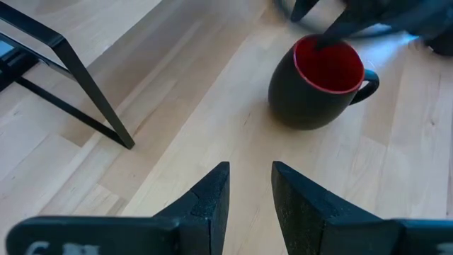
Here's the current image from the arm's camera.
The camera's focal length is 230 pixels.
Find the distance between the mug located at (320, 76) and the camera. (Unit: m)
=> 0.308 m
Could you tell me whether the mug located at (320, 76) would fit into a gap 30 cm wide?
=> yes
